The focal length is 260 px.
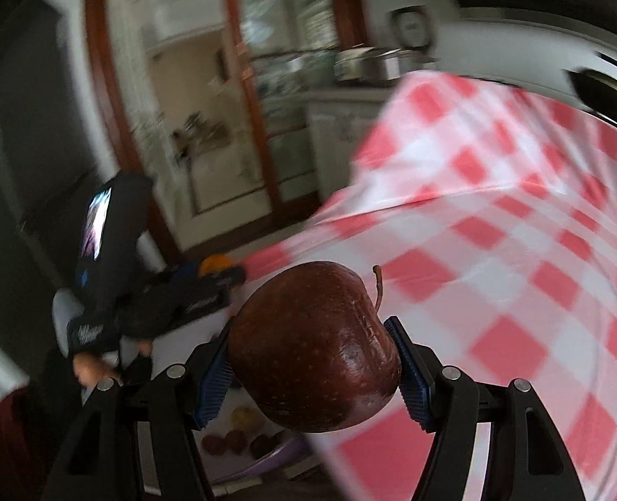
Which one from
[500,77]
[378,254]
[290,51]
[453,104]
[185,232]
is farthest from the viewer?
[185,232]

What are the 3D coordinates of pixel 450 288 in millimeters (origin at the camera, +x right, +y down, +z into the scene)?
(123, 33, 199)

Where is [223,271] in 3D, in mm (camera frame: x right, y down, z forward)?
(-74, 18, 216)

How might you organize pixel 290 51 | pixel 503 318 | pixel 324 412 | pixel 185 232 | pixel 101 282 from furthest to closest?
pixel 185 232
pixel 290 51
pixel 503 318
pixel 101 282
pixel 324 412

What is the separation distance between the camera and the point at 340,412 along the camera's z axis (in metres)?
0.072

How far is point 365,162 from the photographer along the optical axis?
0.297 m

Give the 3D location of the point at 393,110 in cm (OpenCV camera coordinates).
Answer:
(10.7, -18.0, 28.4)

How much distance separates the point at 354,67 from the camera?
102.4 cm

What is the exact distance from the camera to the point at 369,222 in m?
0.298

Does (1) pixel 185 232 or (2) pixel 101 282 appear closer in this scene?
(2) pixel 101 282

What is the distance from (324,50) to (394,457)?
1785 mm

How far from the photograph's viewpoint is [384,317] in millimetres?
192

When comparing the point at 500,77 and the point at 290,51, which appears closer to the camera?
the point at 500,77

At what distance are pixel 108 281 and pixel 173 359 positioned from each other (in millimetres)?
175

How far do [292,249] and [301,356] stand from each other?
0.692ft

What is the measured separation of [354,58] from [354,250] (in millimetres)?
1121

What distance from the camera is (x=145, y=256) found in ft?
4.217

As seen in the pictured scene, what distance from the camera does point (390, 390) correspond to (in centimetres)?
7.6

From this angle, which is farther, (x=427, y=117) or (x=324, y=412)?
(x=427, y=117)

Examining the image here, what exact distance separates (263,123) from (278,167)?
11.96 inches

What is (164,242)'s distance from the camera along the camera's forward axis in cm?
138.3

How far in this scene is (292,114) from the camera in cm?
141.7

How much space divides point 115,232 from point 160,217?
142.3 cm
